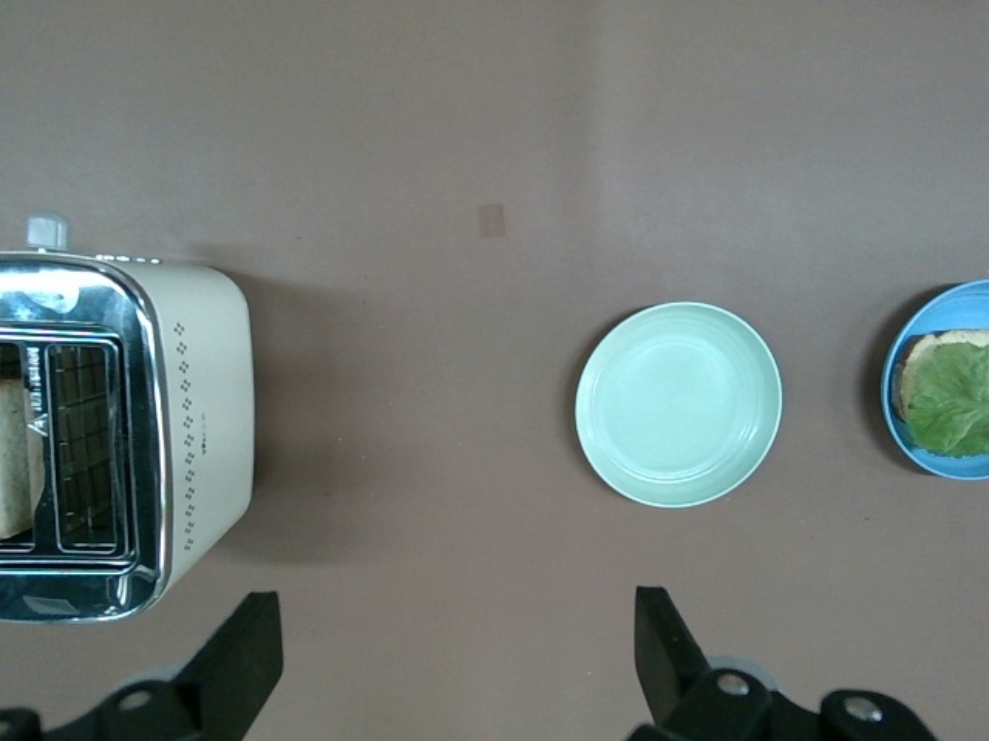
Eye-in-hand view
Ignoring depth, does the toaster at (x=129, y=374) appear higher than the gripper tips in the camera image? Yes.
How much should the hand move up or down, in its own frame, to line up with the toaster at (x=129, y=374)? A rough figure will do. You'd move 5 centimeters up.
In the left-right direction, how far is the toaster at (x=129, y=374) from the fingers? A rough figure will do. 23 centimeters left, more or less.
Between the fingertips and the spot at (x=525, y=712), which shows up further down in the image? In the image, the spot at (x=525, y=712) appears further down.
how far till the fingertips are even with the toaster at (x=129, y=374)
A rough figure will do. Something like 22 centimeters.
